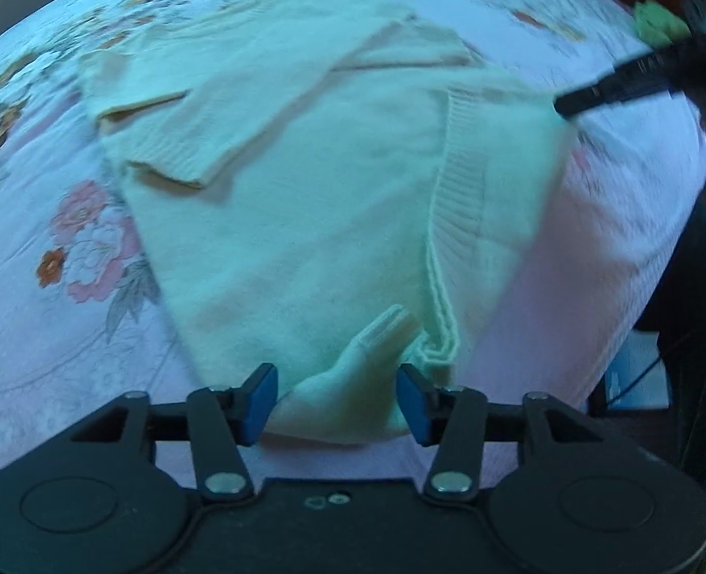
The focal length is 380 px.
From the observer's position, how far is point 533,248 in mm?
223

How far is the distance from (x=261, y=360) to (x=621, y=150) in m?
0.367

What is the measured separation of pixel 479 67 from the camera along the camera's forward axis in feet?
1.081

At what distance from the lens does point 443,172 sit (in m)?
0.246

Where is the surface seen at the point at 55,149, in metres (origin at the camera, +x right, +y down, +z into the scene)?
(-0.287, -0.133, 0.270)

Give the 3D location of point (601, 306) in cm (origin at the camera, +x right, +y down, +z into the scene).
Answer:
(16.3, 1.3, 21.2)

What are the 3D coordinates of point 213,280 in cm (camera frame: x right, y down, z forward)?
(-7.7, -0.4, 20.1)

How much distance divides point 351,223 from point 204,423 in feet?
0.532

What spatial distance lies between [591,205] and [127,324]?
0.326 meters

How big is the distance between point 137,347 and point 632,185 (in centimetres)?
39.8

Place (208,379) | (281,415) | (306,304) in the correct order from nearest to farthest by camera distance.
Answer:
1. (281,415)
2. (208,379)
3. (306,304)

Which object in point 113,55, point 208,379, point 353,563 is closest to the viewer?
point 353,563

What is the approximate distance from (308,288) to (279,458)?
0.290 feet

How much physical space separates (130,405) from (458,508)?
7.9 centimetres

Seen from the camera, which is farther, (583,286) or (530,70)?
(530,70)

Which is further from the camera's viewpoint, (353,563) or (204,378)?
(204,378)

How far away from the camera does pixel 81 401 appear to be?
0.166 meters

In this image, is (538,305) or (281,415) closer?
(281,415)

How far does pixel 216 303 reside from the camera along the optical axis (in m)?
0.195

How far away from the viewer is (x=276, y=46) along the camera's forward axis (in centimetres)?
32.3

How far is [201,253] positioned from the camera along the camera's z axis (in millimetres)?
209

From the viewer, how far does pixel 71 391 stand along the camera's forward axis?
16.8cm

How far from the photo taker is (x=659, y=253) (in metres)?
0.240
